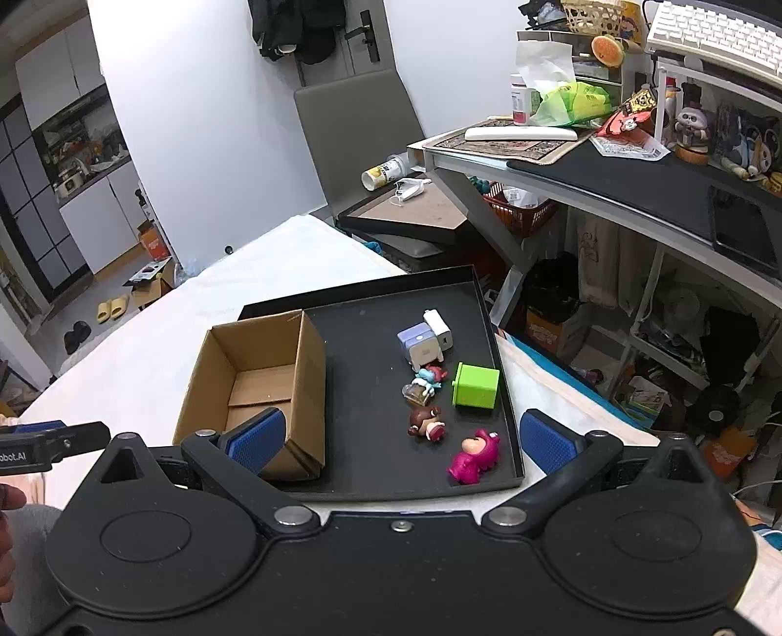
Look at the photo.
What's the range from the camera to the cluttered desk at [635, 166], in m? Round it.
0.37 m
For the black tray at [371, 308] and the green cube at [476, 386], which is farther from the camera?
the black tray
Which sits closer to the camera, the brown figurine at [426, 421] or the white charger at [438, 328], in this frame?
the brown figurine
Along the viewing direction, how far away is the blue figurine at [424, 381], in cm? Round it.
46 cm
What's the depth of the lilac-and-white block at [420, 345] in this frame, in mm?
471 mm
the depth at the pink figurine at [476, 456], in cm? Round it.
37 cm
